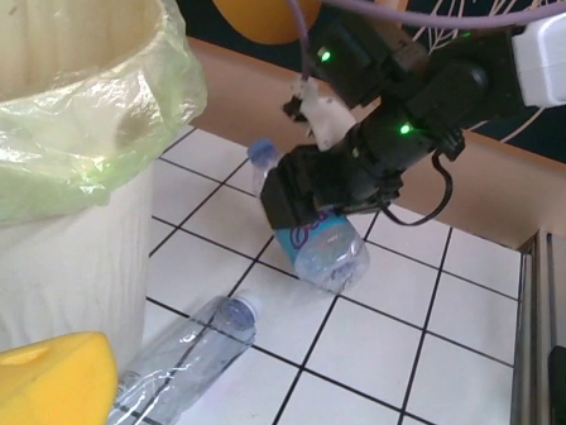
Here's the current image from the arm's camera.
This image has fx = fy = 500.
Is the fingertip distance to the bottle at (173, 372) shorter than 90 centimetres? Yes or no? -> yes
So is the bin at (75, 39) left of the fingers, or right of them? -> To bring the tool in line with the bin, nudge it left.
Ignoring left-right and up-down, how far ahead of the fingers along the tool axis is the bin? -> In the pointing direction, the distance still to close between the jaws and the bin is 32.5 centimetres.
